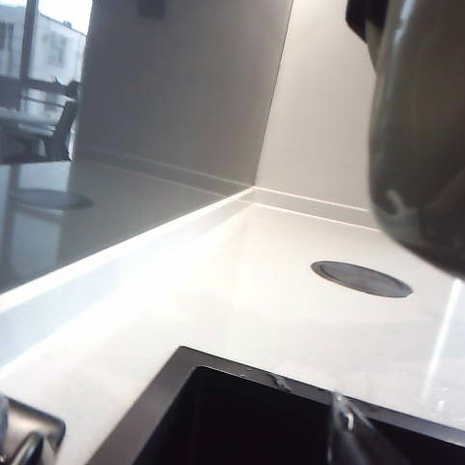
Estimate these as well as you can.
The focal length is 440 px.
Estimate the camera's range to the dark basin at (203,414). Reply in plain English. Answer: Along the camera's viewing axis, the dark basin at (203,414) is 38.9 centimeters out.
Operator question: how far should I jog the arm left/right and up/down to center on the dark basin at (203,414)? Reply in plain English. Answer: You point straight at the dark basin at (203,414) after moving 0.3 centimeters to the right and 24.8 centimeters down.
